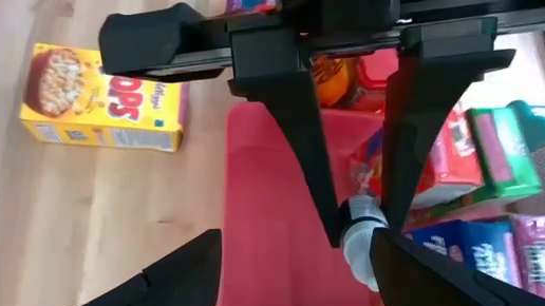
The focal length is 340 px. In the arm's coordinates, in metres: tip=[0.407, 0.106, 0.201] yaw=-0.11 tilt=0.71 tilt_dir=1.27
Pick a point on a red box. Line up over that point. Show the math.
Red box: pixel (451, 178)
Where the gripper would land: (246, 285)
Gap right in the picture ≈ 0.131 m
Gap up in the picture ≈ 0.066 m
Picture right, in the arm's axes = (cos(yaw), sin(yaw)) = (cos(-0.11), sin(-0.11)) = (0.994, -0.110)
Picture up, in the arm's axes = (-sin(yaw), cos(yaw)) = (0.110, 0.994)
Move = gap right × picture right + gap up × picture up = 0.131 × (0.994, -0.110) + 0.066 × (0.110, 0.994) = (0.137, 0.051) m
Target = tip + move = (0.407, 0.106) + (0.137, 0.051) = (0.544, 0.157) m
Length of the move = √(0.137² + 0.051²) = 0.146 m
Lined up already (within 0.02 m)? 0.146 ≥ 0.02, so no
